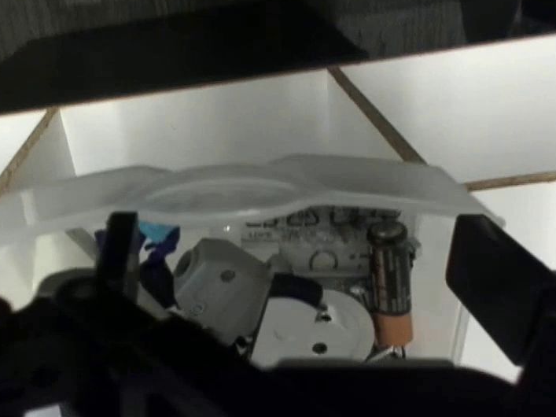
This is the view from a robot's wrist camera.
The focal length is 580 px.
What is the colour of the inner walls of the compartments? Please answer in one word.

White

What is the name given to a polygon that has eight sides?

A polygon with eight sides is called an octagon.

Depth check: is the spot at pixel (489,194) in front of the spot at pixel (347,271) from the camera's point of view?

no

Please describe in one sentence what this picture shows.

The picture shows a close view from above a box divided into compartments, one of which holds assorted small items, including a cylindrical battery-like object and pale plastic parts, with dark gripper parts and a translucent curved strip in front.

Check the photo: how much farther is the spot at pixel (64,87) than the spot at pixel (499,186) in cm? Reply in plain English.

Subtracting the depth of the spot at pixel (499,186) from that of the spot at pixel (64,87) gives 32.0 centimeters.

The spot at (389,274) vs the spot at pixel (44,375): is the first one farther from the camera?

yes

